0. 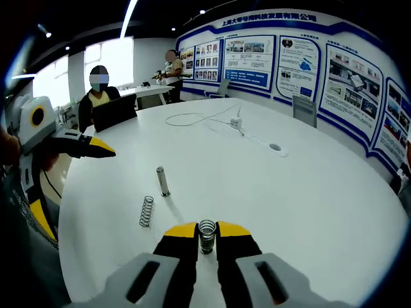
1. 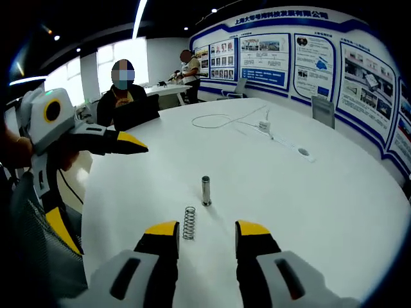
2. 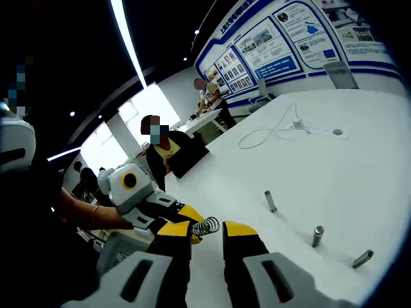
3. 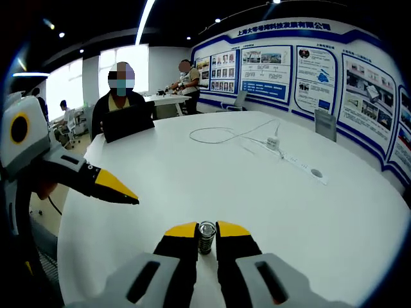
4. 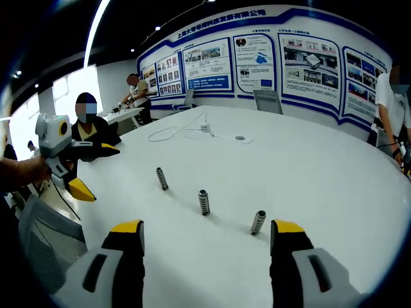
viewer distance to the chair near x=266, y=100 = 1326mm
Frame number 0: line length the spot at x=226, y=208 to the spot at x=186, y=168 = 125mm
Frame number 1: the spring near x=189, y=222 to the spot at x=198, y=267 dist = 71mm
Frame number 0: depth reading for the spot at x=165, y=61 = 3764mm
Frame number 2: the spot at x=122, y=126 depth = 4134mm
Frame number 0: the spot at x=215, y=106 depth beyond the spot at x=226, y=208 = 555mm
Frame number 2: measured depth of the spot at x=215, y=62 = 3138mm
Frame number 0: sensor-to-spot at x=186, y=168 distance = 287mm
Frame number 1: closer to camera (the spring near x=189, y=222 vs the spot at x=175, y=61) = The spring near x=189, y=222
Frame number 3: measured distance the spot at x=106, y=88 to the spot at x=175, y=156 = 4774mm
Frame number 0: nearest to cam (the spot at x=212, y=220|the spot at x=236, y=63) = The spot at x=212, y=220
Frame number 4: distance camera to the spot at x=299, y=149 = 418mm
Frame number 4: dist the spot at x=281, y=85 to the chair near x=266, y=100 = 688mm
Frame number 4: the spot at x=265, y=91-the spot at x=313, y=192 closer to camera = The spot at x=313, y=192
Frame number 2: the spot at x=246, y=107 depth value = 3597mm
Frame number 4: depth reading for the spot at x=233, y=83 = 2100mm
